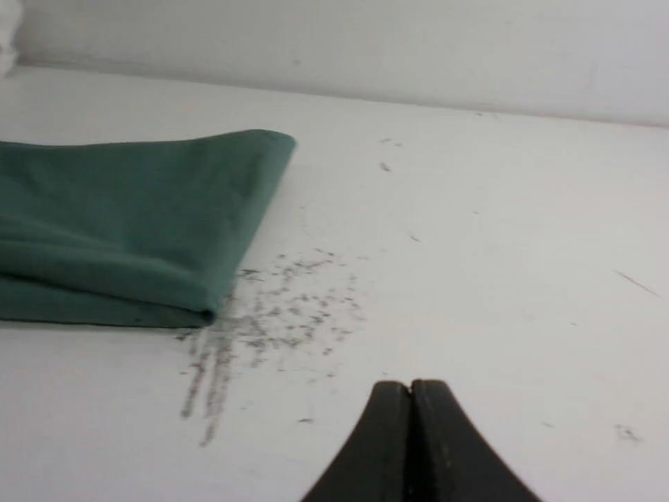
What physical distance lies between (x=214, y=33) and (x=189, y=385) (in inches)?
20.22

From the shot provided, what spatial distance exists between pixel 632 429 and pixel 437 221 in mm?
235

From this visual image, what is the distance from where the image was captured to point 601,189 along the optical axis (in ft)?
1.82

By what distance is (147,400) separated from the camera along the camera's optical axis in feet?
1.09

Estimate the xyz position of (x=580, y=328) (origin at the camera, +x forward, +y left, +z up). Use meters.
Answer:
(0.382, -0.153, -0.048)

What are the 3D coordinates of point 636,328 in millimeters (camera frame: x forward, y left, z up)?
(383, -190, -48)

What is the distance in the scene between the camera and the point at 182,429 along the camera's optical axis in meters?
0.32

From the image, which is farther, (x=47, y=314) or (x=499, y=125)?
(x=499, y=125)

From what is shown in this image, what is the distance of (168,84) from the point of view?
79.0 centimetres

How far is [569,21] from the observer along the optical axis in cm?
65.3

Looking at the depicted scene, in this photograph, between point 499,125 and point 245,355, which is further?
point 499,125

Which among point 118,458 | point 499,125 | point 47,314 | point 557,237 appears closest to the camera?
point 118,458

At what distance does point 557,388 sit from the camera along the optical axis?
0.34m

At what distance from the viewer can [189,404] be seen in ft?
1.09

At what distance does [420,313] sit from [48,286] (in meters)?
0.22

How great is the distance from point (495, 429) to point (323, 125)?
44.8cm

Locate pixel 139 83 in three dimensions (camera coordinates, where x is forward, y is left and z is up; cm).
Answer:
(79.2, 23.3, 20.1)

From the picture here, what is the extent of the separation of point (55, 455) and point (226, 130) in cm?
41.6

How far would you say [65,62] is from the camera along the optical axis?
807mm

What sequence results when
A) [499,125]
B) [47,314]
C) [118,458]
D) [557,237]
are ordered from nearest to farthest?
1. [118,458]
2. [47,314]
3. [557,237]
4. [499,125]

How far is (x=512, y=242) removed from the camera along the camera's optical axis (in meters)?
0.47

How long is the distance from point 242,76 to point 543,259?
0.46 meters

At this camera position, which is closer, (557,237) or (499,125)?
(557,237)
